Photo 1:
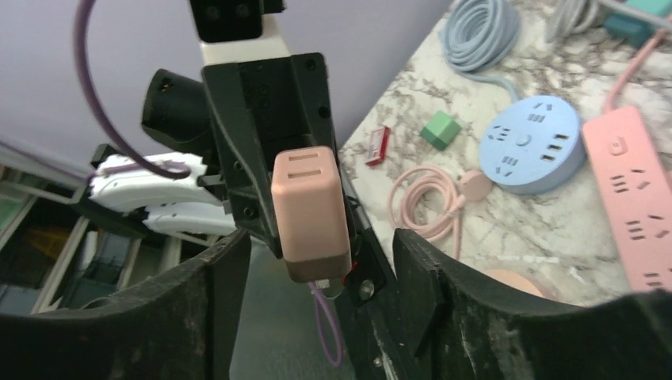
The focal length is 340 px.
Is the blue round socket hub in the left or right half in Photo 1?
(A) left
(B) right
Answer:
(B)
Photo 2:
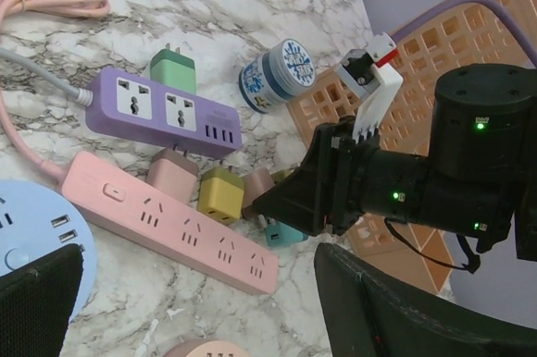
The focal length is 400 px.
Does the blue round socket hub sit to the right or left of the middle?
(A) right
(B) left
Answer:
(B)
